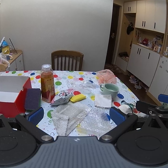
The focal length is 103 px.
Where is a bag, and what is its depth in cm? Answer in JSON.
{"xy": [106, 77], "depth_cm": 64.1}
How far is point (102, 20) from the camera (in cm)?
123.4
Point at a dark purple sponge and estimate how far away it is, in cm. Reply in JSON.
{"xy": [32, 98], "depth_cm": 42.7}
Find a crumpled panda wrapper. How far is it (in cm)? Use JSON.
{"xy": [61, 98], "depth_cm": 45.0}
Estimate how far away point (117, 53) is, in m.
3.032
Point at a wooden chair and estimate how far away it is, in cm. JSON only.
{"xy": [67, 60], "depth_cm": 143.8}
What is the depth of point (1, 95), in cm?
47.7
